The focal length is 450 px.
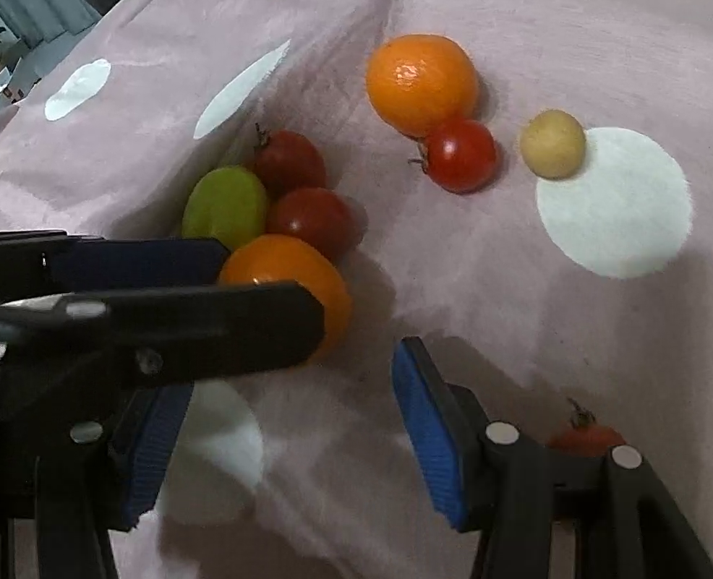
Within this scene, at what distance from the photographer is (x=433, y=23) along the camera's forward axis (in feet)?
0.65

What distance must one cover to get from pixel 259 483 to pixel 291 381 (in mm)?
38

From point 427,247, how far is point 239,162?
8.5 cm

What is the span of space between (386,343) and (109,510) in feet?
0.35

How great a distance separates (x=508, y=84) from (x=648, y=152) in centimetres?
7.3

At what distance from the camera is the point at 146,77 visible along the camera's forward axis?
0.867ft

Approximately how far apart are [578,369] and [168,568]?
5.30 inches

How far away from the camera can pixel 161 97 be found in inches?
9.74

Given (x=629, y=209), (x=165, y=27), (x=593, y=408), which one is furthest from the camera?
(x=165, y=27)

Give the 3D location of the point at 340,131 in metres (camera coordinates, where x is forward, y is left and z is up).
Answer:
(0.194, 0.006, 0.072)

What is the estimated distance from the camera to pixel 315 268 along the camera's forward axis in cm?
13.2

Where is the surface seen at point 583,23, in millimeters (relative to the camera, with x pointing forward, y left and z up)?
(166, -116, 122)

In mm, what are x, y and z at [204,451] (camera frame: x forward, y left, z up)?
(143, 52, -59)

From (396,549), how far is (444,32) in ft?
0.74

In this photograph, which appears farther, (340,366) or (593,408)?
(340,366)

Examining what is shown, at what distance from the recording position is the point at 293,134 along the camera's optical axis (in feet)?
0.56

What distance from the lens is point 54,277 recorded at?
0.12 metres

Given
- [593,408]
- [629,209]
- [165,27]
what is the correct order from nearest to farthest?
1. [593,408]
2. [629,209]
3. [165,27]

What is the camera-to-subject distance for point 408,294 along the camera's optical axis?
15.7 cm

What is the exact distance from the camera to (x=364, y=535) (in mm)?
123

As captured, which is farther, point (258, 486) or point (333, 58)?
point (333, 58)

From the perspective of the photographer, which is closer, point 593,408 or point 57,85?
point 593,408

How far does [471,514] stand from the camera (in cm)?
7.1
